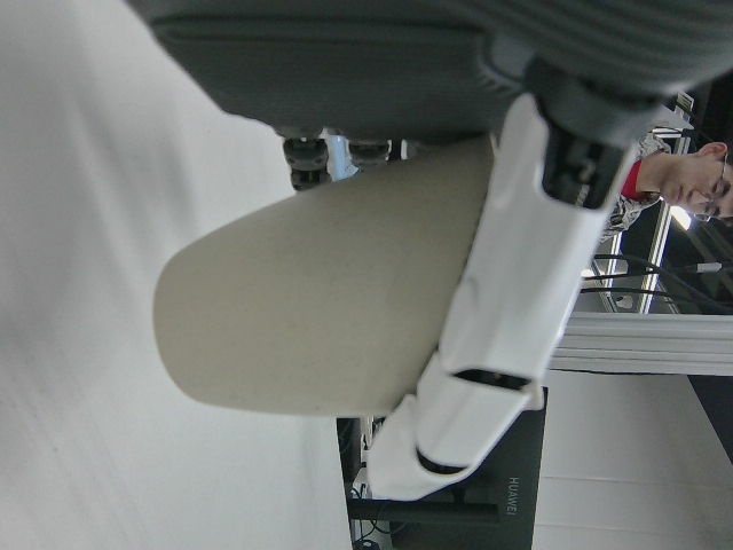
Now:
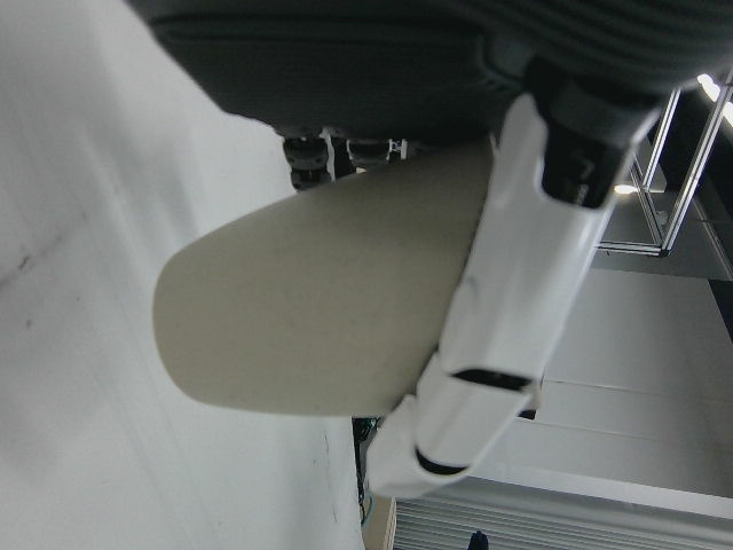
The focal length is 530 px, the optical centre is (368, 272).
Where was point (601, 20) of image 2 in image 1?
on the gripper
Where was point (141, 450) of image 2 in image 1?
out of view
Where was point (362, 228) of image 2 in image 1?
moved
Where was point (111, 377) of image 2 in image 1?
out of view
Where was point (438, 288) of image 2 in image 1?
moved
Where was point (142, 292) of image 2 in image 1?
out of view
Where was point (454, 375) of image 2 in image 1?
on the gripper
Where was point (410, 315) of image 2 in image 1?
moved
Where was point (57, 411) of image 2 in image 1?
out of view
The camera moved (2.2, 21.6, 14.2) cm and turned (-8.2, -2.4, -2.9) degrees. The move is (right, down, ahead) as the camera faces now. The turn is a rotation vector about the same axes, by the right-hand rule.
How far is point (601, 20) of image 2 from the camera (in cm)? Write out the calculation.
Match in image 1: it moves with the camera, so can't triangulate
Depth ~ 5.6 cm
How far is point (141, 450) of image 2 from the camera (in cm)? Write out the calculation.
Match in image 1: out of view, so can't triangulate
Depth ~ 30.4 cm
